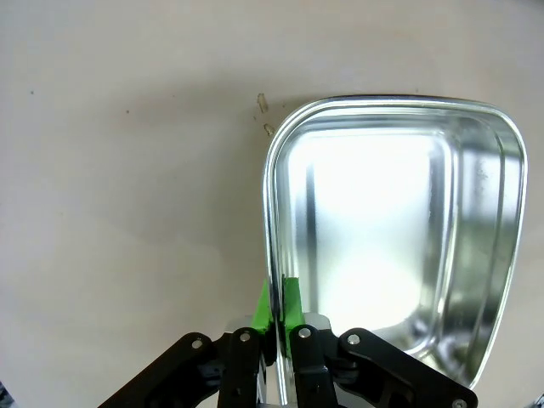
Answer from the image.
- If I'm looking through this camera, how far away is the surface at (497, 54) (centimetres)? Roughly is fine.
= 15
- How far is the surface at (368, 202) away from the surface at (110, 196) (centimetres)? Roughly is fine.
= 14
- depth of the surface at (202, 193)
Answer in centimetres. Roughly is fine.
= 16
